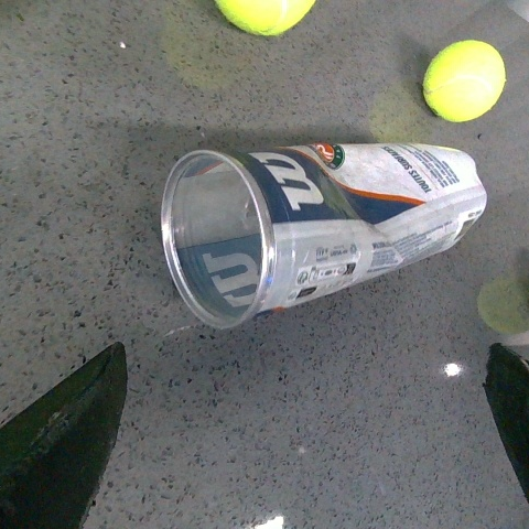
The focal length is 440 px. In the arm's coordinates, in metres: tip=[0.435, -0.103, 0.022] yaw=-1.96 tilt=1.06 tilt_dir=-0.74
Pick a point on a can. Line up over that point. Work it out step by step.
Can: pixel (278, 228)
Spot straight below the gripper: (136, 411)
Offset right in the image ≈ 0.017 m
Offset up in the image ≈ 0.058 m
Image right, in the arm's axes = (cos(yaw), sin(yaw)) = (cos(-1.96), sin(-1.96)) = (-0.379, -0.925)
Image up, in the arm's axes = (-sin(yaw), cos(yaw)) = (0.925, -0.379)
Move = offset right * image right + offset up * image up = 0.017 * (-0.379, -0.925) + 0.058 * (0.925, -0.379) = (0.047, -0.038) m
New position = tip + move = (0.435, -0.103) + (0.047, -0.038) = (0.482, -0.141) m
Length of the move = sqrt(0.047^2 + (-0.038)^2) = 0.060 m
Lined up to begin with (within 0.02 m)? 0.060 >= 0.02, so no
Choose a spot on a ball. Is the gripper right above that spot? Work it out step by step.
Ball: pixel (464, 77)
Spot straight below the gripper: (136, 411)
Offset right in the image ≈ 0.221 m
Offset up in the image ≈ 0.282 m
Image right, in the arm's axes = (cos(yaw), sin(yaw)) = (cos(-1.96), sin(-1.96)) = (-0.379, -0.925)
Image up, in the arm's axes = (-sin(yaw), cos(yaw)) = (0.925, -0.379)
Move = offset right * image right + offset up * image up = 0.221 * (-0.379, -0.925) + 0.282 * (0.925, -0.379) = (0.177, -0.311) m
New position = tip + move = (0.435, -0.103) + (0.177, -0.311) = (0.612, -0.414) m
Length of the move = sqrt(0.177^2 + (-0.311)^2) = 0.358 m
Lined up (within 0.02 m)? 0.358 >= 0.02, so no
